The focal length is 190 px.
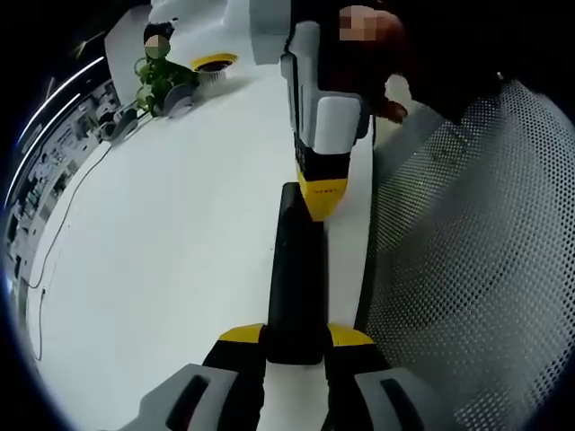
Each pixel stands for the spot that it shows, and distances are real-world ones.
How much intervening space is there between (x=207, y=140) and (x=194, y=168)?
0.242ft

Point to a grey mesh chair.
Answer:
(476, 269)

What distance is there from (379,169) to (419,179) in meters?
0.069

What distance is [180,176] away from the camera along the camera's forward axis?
21.7 centimetres

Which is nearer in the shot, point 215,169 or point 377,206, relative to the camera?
point 377,206

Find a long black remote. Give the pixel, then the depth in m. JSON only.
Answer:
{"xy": [295, 269], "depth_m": 0.136}

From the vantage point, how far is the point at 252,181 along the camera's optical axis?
201 mm

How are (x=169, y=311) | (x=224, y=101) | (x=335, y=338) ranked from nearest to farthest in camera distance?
(x=335, y=338), (x=169, y=311), (x=224, y=101)

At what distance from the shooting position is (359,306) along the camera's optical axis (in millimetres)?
132

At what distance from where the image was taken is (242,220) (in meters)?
0.174

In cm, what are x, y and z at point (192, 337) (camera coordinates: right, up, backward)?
(-8.3, -8.4, -11.7)

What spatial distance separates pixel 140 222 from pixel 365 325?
267 mm

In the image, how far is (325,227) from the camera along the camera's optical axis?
6.62 inches

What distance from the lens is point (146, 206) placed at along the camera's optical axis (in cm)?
19.2

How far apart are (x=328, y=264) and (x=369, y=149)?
180mm

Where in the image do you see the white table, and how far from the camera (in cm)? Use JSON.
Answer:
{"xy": [171, 269], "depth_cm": 14.7}

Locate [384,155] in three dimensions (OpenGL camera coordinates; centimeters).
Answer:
(11.1, 9.6, -21.0)

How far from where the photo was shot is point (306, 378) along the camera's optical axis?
0.339 ft

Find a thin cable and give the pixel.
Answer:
(57, 233)

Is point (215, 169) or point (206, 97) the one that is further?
point (206, 97)

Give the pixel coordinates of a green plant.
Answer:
[160,81]

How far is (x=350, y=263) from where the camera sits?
150mm
